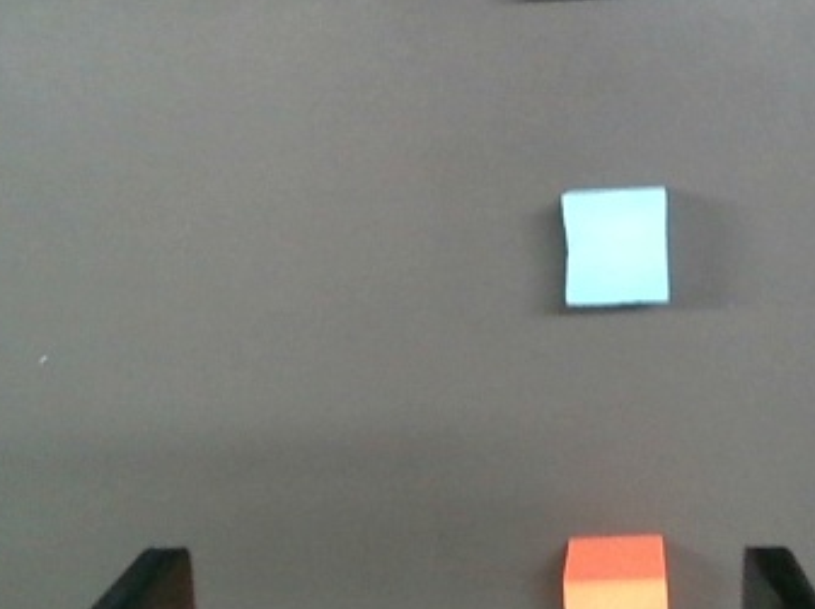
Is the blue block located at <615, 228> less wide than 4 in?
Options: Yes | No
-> Yes
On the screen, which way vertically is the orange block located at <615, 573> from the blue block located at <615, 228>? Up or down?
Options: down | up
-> down
